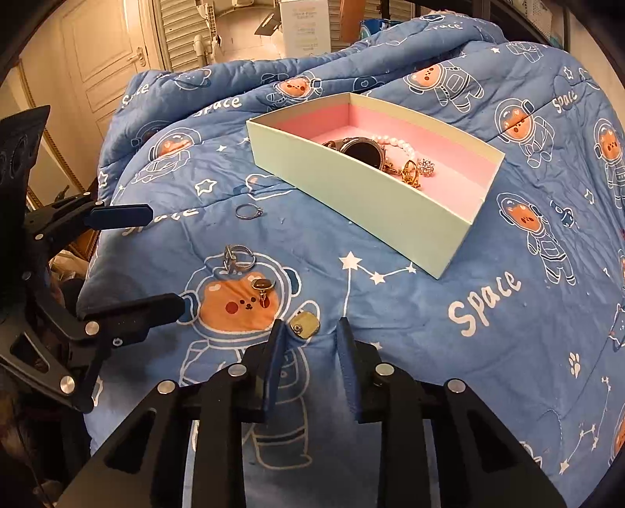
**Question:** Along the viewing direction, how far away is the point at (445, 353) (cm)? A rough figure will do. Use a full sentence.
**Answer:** Seen from the camera, the point at (445, 353) lies at a depth of 11 centimeters.

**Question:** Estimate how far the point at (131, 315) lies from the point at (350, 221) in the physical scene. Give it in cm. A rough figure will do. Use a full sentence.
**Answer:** In the real scene, the point at (350, 221) and the point at (131, 315) are separated by 15 centimeters, point to point.

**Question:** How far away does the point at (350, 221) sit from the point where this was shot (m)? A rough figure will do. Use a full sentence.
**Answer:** The estimated depth of the point at (350, 221) from the camera is 0.17 meters.

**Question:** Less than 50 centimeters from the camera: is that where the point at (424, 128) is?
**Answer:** yes

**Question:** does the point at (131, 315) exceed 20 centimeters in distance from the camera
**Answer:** no

